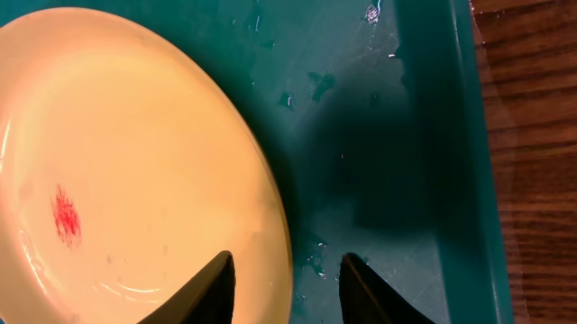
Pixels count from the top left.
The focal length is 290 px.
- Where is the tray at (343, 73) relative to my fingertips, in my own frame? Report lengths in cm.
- Shift 2.1 cm right, 5.6 cm up and 3.9 cm forward.
